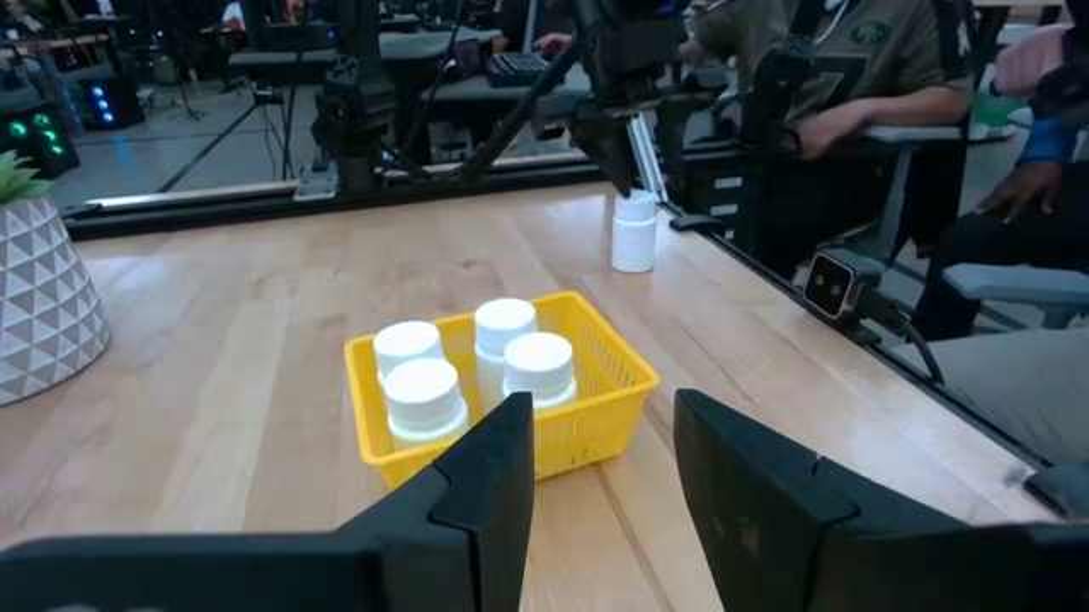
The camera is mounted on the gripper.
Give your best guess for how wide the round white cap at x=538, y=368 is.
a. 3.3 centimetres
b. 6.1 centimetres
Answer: a
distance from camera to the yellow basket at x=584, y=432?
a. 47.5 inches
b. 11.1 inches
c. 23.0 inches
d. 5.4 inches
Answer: b
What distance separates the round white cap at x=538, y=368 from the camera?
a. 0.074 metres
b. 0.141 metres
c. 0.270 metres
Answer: c
